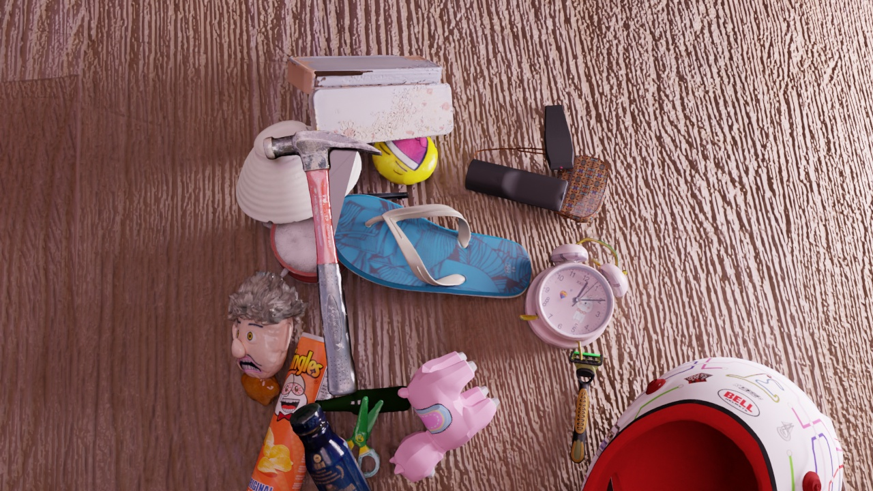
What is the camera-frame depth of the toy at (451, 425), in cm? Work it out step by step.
Edges: (394, 472), (487, 387)
True size across the view ≈ 16.0 cm
Size in pixels = sqrt((487 - 394)^2 + (472 - 387)^2) = 126 px
Focal length ≈ 630 px
Distance = focal length * true size / size in pixels = 630 * 16.0 / 126 = 80.0 cm
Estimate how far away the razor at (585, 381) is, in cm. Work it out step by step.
Edges: (581, 348), (581, 462)
True size across the view ≈ 15.1 cm
Size in pixels = 462 - 348 = 114 px
Distance = focal length * true size / size in pixels = 630 * 15.1 / 114 = 83.4 cm
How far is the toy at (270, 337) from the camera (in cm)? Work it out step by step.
Edges: (282, 276), (242, 386)
True size across the view ≈ 15.0 cm
Size in pixels = sqrt((282 - 242)^2 + (386 - 276)^2) = 117 px
Distance = focal length * true size / size in pixels = 630 * 15.0 / 117 = 80.8 cm
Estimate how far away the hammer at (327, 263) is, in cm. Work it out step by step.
Edges: (287, 135), (356, 388)
True size across the view ≈ 32.3 cm
Size in pixels = sqrt((356 - 287)^2 + (388 - 135)^2) = 262 px
Distance = focal length * true size / size in pixels = 630 * 32.3 / 262 = 77.7 cm
